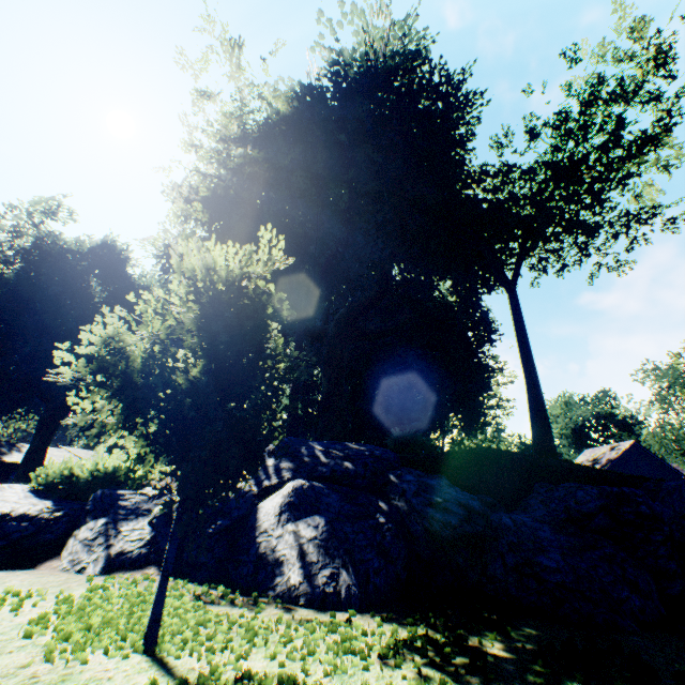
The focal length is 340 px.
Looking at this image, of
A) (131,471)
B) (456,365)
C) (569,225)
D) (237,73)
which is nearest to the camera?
(131,471)

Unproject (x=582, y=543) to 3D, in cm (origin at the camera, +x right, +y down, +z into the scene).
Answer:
(474, 396, 675)

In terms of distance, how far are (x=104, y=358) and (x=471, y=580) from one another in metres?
7.08

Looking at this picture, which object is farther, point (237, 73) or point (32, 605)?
point (237, 73)

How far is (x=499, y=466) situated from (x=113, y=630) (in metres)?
8.51

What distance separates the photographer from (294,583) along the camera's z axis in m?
5.55

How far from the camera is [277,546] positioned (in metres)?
6.27

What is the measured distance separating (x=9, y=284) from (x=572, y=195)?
1615 inches

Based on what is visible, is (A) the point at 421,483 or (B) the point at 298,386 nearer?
(A) the point at 421,483

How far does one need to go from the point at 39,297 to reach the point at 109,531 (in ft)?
112

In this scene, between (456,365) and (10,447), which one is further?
(10,447)

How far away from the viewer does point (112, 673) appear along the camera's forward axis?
317 cm

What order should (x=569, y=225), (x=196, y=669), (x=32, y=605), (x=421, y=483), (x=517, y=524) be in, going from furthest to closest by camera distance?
(x=569, y=225) > (x=421, y=483) > (x=517, y=524) > (x=32, y=605) > (x=196, y=669)

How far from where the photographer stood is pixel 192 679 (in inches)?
124

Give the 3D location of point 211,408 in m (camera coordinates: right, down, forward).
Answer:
(-1.59, 0.80, 4.16)

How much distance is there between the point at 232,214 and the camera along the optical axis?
25.5 metres

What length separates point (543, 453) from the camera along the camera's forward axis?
10.5 m

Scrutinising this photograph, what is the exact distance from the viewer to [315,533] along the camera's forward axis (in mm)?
6211

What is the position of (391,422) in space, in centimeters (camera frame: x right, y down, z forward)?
(522, 855, 3672)

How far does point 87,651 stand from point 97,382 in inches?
105

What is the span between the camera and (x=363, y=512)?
7168 millimetres

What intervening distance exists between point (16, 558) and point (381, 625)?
7.28m

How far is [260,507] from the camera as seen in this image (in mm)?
7238
